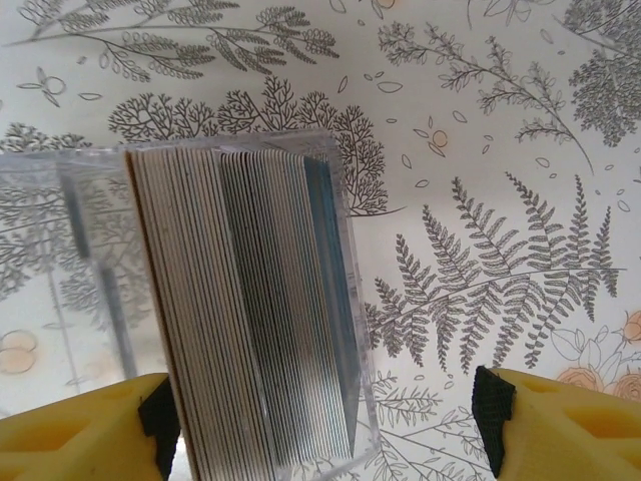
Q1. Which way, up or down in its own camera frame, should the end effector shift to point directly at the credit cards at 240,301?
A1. To be aimed dead at the credit cards at 240,301, I should move in my camera view up.

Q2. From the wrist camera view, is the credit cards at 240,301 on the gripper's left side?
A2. yes

